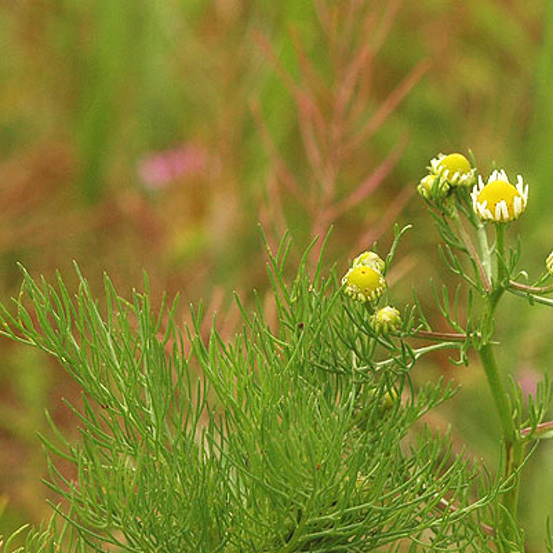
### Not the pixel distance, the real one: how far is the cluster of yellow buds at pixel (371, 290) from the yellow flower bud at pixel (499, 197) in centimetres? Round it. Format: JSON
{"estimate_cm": 3}

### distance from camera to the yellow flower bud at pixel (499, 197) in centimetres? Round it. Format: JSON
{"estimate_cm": 32}

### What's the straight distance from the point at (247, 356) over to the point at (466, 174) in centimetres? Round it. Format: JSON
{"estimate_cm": 5}

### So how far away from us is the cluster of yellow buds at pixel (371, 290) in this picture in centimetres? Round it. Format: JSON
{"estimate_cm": 32}

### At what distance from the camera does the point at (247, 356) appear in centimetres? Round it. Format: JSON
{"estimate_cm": 33}

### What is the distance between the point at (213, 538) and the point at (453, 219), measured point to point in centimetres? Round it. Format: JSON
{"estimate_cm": 7}

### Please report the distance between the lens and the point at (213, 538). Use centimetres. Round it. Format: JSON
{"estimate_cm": 32}

